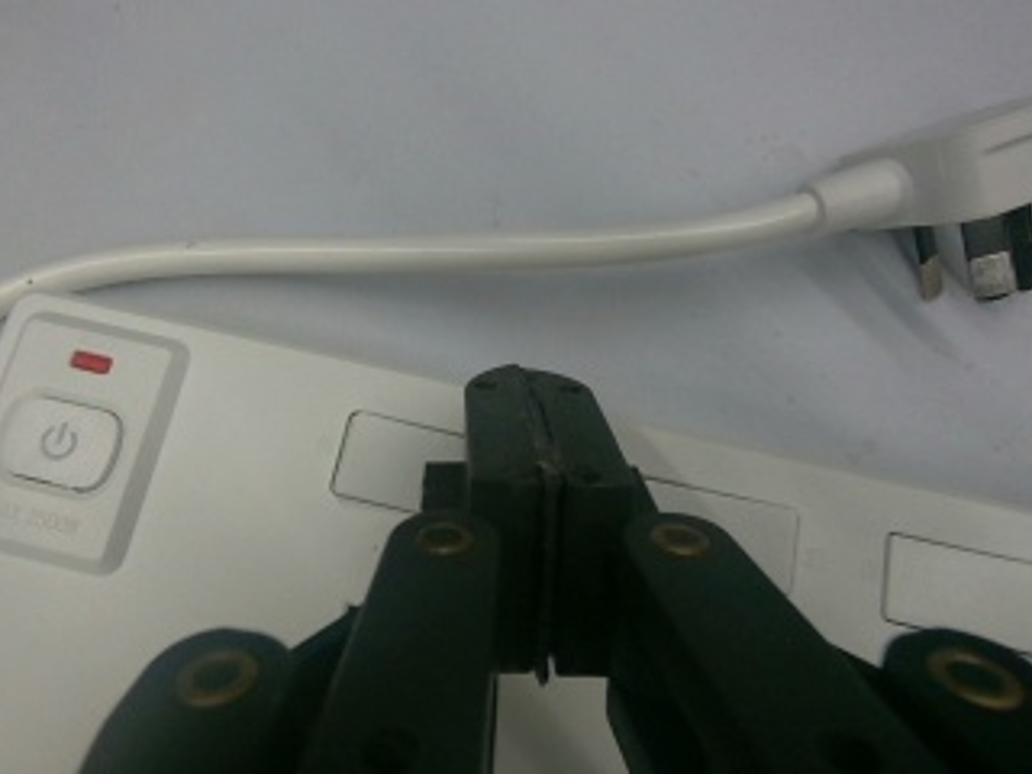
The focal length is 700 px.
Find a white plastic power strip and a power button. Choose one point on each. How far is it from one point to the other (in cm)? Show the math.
White plastic power strip: at (178, 491), depth ≈ 11.2 cm
Power button: at (59, 433), depth ≈ 11.2 cm
Offset in the image plane ≈ 2.1 cm
Depth offset = 11.2 − 11.2 = 0.0 cm
Straight-line distance = √(offset in the image plane² + depth offset²) = √(2.1² + 0.0²) = 2.1 cm
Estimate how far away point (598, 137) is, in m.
0.154
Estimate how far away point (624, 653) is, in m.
0.072
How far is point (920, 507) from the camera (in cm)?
11.2
